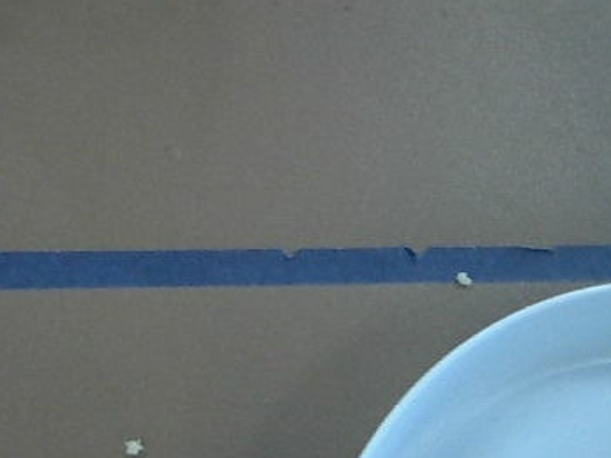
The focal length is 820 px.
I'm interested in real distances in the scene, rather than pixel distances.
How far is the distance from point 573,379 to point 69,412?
0.12 meters

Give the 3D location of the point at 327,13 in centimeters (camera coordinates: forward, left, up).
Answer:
(24.1, -0.6, 6.3)

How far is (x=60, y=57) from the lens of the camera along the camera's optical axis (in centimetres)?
22.0

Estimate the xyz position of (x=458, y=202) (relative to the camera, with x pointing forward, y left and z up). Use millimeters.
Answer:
(220, -40, 7)

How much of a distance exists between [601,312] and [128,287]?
0.368 feet

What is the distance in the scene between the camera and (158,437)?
18.2cm

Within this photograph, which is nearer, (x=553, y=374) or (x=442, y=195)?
(x=553, y=374)

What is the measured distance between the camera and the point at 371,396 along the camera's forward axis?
7.64 inches

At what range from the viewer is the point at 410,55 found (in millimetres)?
239

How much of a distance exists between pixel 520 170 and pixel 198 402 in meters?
0.11

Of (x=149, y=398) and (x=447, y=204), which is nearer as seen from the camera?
(x=149, y=398)

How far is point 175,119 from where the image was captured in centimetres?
21.7

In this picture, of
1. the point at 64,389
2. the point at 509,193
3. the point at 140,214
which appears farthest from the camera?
the point at 509,193

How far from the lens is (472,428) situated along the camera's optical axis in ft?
0.62

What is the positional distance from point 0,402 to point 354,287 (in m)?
0.09

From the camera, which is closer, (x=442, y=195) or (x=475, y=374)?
(x=475, y=374)

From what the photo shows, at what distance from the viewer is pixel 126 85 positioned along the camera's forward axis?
21.9 cm

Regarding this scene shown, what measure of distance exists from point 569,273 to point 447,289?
0.109ft

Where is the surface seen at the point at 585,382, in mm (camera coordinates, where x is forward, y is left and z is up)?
(200, -65, -36)

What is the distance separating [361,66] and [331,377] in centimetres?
9.1

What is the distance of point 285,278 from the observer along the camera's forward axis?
0.666 feet

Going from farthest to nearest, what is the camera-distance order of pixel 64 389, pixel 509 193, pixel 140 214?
pixel 509 193 > pixel 140 214 > pixel 64 389

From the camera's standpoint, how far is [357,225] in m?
0.21
